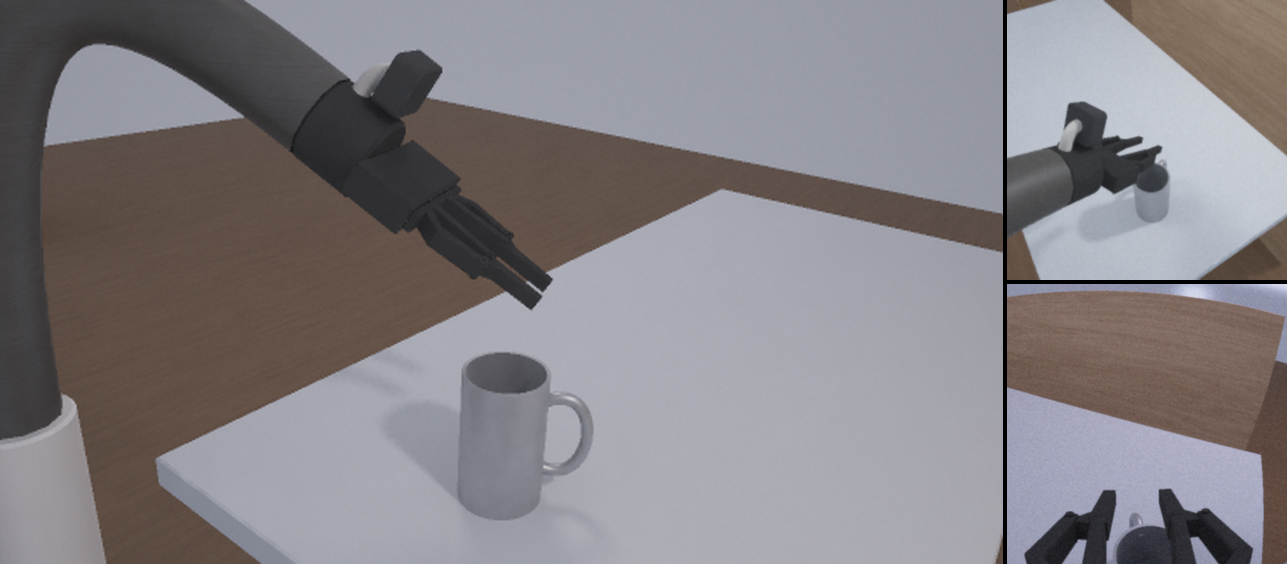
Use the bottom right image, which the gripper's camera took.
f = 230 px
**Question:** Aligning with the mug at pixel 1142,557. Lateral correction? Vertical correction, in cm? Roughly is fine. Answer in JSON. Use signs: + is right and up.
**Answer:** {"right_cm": 1, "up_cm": -12}

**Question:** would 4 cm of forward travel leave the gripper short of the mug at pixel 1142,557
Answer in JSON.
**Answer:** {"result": true}

